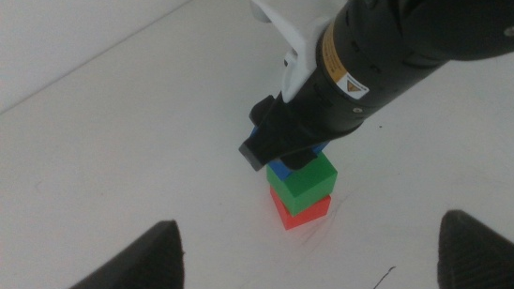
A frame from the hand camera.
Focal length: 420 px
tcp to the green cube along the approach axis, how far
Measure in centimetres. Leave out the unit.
26.0
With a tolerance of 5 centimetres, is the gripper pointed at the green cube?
no
